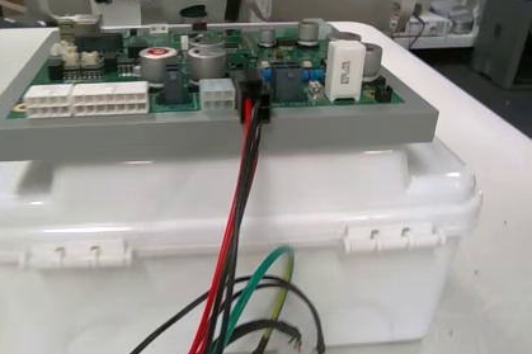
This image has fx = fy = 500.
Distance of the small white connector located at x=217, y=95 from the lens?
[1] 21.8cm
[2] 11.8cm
[1] 21.8cm
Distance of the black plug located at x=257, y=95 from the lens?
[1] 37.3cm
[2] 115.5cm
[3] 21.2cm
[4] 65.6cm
[3] 21.2cm
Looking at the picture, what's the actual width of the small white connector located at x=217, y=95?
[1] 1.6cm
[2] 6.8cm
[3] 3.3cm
[1] 1.6cm
